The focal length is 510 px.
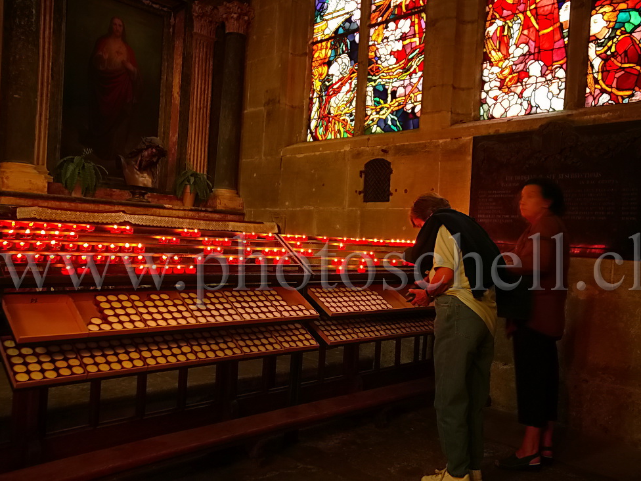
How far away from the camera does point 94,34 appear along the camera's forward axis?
776 cm

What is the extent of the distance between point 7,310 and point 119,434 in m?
1.08

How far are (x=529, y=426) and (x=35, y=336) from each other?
284 cm

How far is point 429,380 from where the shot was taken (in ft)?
14.0

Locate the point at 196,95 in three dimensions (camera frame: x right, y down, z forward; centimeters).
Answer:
(-205, -241, 858)

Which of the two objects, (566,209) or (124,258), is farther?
(566,209)

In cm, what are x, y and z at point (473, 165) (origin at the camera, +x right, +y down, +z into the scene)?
(152, -74, 504)

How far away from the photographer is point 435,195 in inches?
115

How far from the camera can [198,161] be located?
28.1 feet

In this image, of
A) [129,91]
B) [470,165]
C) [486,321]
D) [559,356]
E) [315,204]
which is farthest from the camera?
[129,91]

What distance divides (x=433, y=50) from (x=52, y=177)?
538 cm

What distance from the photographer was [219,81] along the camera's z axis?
8.80 metres

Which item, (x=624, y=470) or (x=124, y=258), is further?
(x=624, y=470)

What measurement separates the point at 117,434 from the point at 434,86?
4500 mm

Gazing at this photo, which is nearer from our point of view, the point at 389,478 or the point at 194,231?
the point at 389,478

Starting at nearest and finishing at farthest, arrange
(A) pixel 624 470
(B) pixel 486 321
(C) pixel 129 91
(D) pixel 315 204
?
1. (B) pixel 486 321
2. (A) pixel 624 470
3. (D) pixel 315 204
4. (C) pixel 129 91

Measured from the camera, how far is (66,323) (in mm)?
2402

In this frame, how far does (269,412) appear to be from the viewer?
3.25m

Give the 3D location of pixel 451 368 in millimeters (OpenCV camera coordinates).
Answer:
(669, 655, 2601)

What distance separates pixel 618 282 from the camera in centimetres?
398

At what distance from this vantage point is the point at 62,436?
276 centimetres

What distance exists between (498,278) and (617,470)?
1.63m

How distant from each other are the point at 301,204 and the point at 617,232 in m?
3.95
